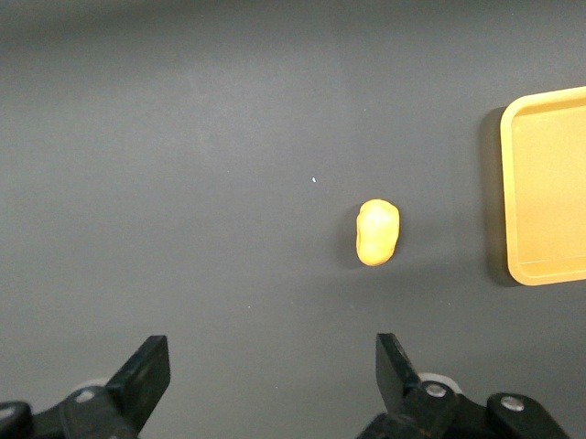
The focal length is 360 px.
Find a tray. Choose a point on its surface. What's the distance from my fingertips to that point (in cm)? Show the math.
Where the fingertips would meet: pixel (273, 357), depth ≈ 16.4 cm
Tray: pixel (542, 125), depth ≈ 49.0 cm
Ahead = object depth - fingertip depth = 49.0 - 16.4 = 32.6 cm
Right of the fingertips ≈ 35.4 cm
Down from the fingertips ≈ -19.9 cm
Distance = √(ahead² + right² + down²) = √(32.6² + 35.4² + (-19.9)²) = 52.1 cm
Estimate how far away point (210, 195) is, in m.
0.53
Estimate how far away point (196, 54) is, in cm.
49.4
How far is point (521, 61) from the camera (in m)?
0.48
